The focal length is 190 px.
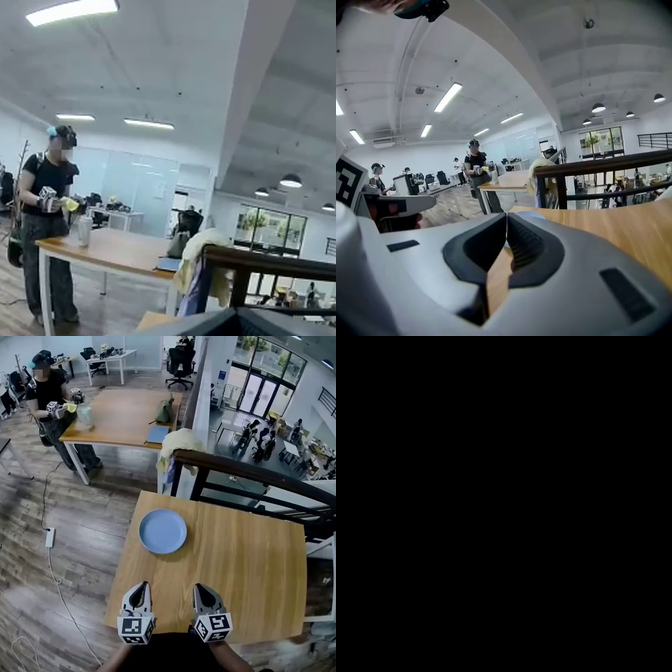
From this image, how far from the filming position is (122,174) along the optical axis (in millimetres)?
5272

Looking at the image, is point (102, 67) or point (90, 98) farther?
point (90, 98)

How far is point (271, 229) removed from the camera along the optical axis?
18.237 ft

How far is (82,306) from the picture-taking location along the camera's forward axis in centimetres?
155.6

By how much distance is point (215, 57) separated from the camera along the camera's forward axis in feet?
9.986

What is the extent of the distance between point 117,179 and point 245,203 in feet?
13.864

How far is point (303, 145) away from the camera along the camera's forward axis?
3.877 m

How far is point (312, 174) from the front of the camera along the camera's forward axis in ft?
15.515

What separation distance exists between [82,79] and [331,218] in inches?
349.49

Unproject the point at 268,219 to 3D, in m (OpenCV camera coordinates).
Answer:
(3.423, 1.711, 5.689)

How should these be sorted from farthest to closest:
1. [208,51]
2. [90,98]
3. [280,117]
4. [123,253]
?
[90,98] > [280,117] > [208,51] > [123,253]

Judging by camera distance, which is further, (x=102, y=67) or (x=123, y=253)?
(x=102, y=67)

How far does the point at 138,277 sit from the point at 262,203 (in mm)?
6125

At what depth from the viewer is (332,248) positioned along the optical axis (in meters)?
4.558

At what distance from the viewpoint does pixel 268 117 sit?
368.4cm

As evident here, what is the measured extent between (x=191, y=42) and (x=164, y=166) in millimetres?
2984

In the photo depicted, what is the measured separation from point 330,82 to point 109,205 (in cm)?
482.0

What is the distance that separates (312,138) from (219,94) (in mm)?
2314

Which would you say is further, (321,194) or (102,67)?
(321,194)

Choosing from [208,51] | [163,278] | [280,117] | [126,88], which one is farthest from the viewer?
[126,88]

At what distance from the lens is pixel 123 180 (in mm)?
5219

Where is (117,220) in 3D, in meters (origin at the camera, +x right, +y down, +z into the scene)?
(-1.136, 1.109, 4.172)

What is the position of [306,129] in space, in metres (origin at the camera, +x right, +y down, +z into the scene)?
(2.878, -1.015, 3.426)
